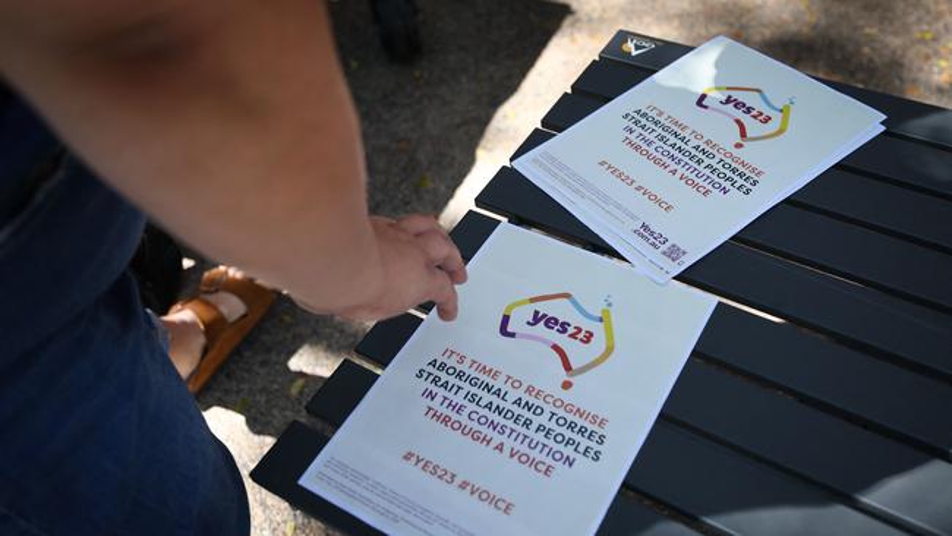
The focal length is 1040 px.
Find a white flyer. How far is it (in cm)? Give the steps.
Position in the image: (697, 154)
Edge pixels: (554, 198), (864, 104)
Apparent size = sqrt((864 - 554)**2 + (198 - 104)**2) = 324 px
Real size ~ 32.7 cm
Distance = focal length * real size / apparent size = 1040 * 32.7 / 324 = 105.0 cm
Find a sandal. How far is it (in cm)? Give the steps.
Position in the image: (217, 321)
Edge pixels: (192, 393), (242, 277)
Apparent size = sqrt((242 - 192)**2 + (393 - 277)**2) = 126 px
Real size ~ 18.4 cm
Distance = focal length * real size / apparent size = 1040 * 18.4 / 126 = 151.9 cm
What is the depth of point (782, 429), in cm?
86.2
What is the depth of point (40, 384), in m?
0.741
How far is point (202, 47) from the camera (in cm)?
54.4
